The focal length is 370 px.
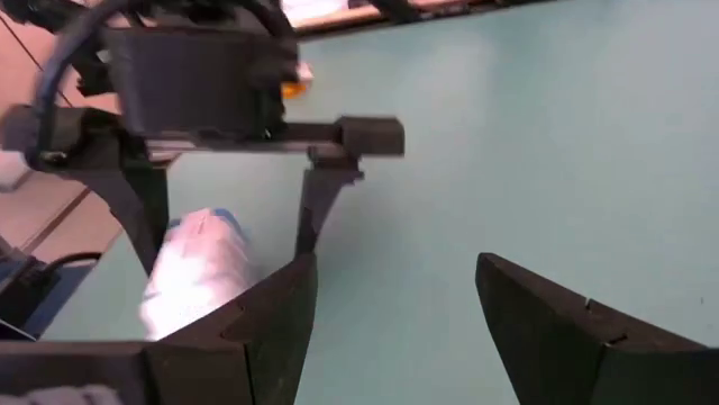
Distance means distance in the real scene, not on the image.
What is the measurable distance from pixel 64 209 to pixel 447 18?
2.174 m

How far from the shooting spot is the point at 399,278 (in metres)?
0.199

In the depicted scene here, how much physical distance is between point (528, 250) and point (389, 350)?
0.092 m

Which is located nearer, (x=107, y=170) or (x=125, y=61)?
(x=125, y=61)

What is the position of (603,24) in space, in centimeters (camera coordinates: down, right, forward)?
(-18.4, 24.8, 36.7)

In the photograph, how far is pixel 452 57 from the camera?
0.379 metres

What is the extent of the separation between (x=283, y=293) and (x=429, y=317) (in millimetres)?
120

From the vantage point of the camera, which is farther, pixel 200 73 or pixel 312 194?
pixel 312 194

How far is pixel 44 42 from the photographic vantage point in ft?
5.627

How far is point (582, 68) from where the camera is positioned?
0.317 meters

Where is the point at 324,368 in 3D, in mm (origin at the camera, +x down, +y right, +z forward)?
(77, -17, 171)

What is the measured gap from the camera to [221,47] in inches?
4.65

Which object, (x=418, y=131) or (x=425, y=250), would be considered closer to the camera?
(x=425, y=250)

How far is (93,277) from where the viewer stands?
0.804 feet

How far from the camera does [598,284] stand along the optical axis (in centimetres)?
17.4

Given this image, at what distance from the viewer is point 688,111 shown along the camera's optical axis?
9.88 inches

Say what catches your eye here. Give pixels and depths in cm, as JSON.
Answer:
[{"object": "bottle", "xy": [202, 270], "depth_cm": 16.8}]

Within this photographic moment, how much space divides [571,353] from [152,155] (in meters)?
0.204
